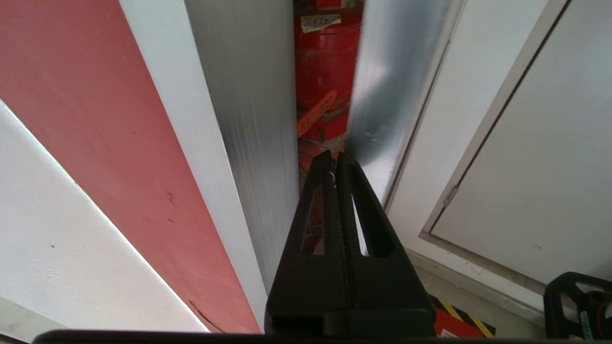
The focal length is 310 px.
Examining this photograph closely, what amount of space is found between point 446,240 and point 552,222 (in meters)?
0.314

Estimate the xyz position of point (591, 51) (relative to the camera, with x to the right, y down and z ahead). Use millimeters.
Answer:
(526, -225, 566)

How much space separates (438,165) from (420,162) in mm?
47

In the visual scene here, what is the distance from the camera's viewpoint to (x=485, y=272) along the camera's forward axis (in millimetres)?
1101

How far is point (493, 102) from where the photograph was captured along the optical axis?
673mm

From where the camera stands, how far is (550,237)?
0.876 meters

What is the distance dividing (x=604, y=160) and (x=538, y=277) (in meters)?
0.532

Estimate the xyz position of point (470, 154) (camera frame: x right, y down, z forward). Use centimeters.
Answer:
(41.9, -5.1, 78.2)

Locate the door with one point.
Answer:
(382, 95)

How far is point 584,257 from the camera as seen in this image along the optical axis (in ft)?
2.910

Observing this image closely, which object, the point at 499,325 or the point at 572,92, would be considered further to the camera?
the point at 499,325

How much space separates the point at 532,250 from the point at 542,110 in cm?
51.0

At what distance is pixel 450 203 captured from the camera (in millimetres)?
938

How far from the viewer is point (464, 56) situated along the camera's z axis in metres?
0.623

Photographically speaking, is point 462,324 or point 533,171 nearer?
point 533,171

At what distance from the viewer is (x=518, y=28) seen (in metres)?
0.570

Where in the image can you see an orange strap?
[315, 113]

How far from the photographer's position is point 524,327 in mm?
1164

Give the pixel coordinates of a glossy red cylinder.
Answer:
(324,67)

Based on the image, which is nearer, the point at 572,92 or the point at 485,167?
the point at 572,92

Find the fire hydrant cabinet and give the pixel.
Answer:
(258, 119)
